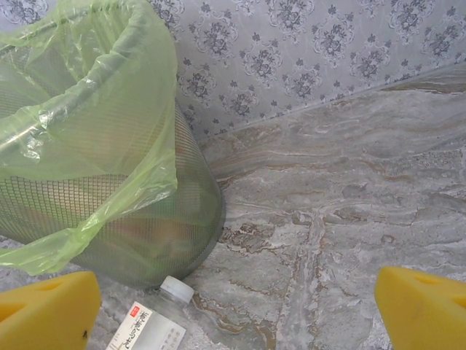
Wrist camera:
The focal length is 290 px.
How far forward is the white-labelled bottle, measured from the fingertips along where the gripper points? Tell me briefly.

14.5 cm in the pointing direction.

With depth held fixed, what translation aligns the gripper with the white-labelled bottle? Tell me briefly.

Approximately 9.6 cm left and 21.9 cm down.

